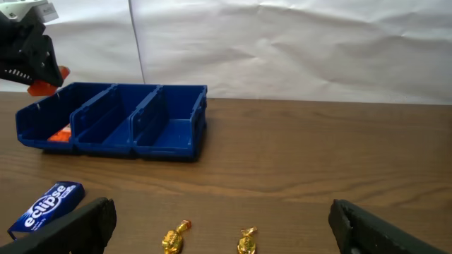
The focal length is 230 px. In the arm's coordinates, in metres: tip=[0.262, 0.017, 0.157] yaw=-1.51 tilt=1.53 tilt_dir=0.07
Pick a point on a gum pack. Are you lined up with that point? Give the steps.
Gum pack: at (45, 204)
Where the gripper would land if lowered straight down: below the image
Offset right in the image ≈ -0.219 m
Offset up in the image ≈ 0.115 m
Image right, in the arm's axes = (cos(yaw), sin(yaw)) = (cos(-1.51), sin(-1.51)) = (0.061, -0.998)
Image up, in the arm's axes = (-sin(yaw), cos(yaw)) = (0.998, 0.061)
Move = offset right · image right + offset up · image up = -0.219 · (0.061, -0.998) + 0.115 · (0.998, 0.061) = (0.101, 0.226) m
New position = tip + move = (0.262, 0.017) + (0.101, 0.226) = (0.363, 0.243) m
Distance to move = √(0.101² + 0.226²) = 0.248 m
Lined up (within 0.02 m)? 0.248 ≥ 0.02, so no
